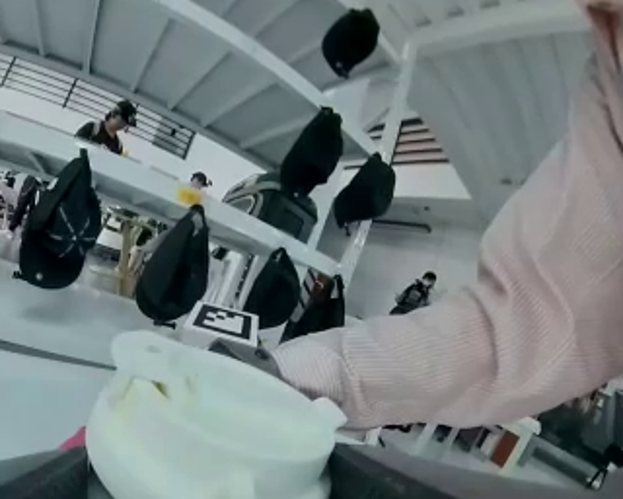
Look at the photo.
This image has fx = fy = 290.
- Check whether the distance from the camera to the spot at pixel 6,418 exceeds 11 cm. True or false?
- true
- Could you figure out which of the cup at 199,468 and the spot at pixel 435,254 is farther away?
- the spot at pixel 435,254
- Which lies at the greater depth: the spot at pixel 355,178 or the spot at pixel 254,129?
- the spot at pixel 254,129
